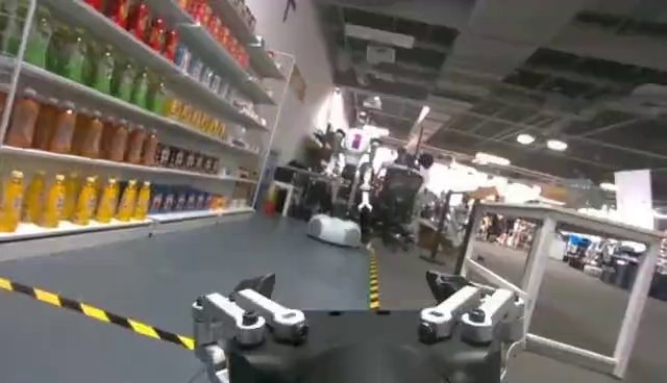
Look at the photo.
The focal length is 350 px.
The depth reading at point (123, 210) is 208 centimetres.
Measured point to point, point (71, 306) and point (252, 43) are 270 centimetres apart.
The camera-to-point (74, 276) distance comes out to 145 centimetres.
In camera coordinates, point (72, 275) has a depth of 146 centimetres.
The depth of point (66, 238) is 170 centimetres.
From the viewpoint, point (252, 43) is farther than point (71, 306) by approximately 199 centimetres.
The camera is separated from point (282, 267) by 246 centimetres.
